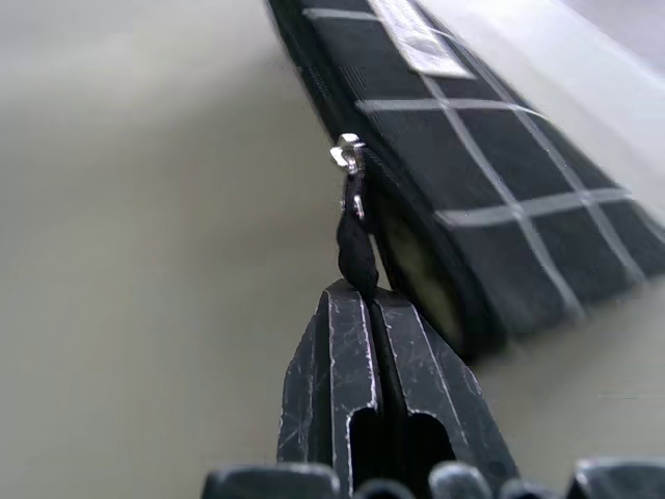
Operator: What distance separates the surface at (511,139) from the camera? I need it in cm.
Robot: 12.4 cm
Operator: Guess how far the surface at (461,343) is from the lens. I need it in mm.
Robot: 86 mm
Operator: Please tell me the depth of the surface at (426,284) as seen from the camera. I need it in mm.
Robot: 92 mm
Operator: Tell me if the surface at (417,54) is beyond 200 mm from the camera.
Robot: No
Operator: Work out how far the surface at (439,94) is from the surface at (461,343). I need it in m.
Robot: 0.078 m
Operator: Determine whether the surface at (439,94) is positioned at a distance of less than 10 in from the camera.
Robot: Yes
